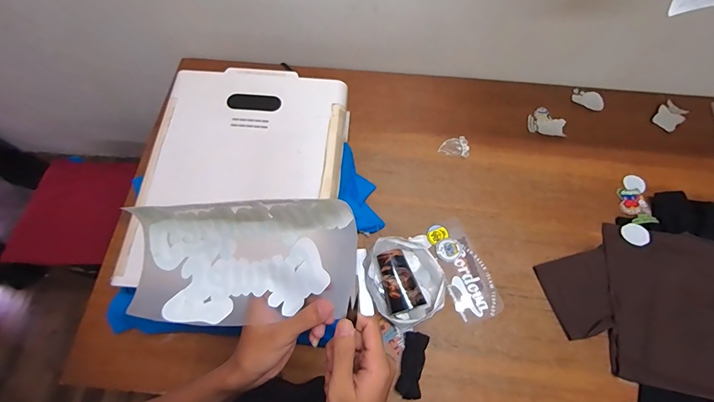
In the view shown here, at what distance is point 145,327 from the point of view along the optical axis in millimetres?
748

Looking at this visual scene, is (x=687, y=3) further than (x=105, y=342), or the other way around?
(x=105, y=342)

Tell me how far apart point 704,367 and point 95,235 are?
172.8cm

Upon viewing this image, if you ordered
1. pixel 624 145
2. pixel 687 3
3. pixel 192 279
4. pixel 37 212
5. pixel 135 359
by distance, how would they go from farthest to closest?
pixel 37 212 > pixel 624 145 > pixel 135 359 > pixel 687 3 > pixel 192 279

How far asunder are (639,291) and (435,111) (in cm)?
66.6

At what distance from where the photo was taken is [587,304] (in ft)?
2.591

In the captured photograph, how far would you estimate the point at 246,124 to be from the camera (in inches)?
30.32

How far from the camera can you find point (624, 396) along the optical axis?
72.6 cm

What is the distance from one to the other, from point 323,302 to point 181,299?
15.7 centimetres

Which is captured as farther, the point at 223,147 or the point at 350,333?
the point at 223,147

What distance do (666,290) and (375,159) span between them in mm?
752

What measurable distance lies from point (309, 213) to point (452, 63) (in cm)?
87.6

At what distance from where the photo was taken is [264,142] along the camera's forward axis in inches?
29.90

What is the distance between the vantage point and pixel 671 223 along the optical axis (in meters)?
0.837

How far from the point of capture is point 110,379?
74.7 cm

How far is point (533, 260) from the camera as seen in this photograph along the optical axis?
2.720 ft

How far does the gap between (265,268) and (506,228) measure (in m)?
0.694

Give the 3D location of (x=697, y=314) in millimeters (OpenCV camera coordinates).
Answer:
(769, 255, 786)

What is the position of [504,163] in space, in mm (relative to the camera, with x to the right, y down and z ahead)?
(397, -100, 933)

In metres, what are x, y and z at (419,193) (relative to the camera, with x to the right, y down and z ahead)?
(0.164, -0.021, 0.905)

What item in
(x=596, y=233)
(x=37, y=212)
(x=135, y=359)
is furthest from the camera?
(x=37, y=212)

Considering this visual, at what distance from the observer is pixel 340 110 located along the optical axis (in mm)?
797

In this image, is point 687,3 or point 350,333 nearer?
point 350,333
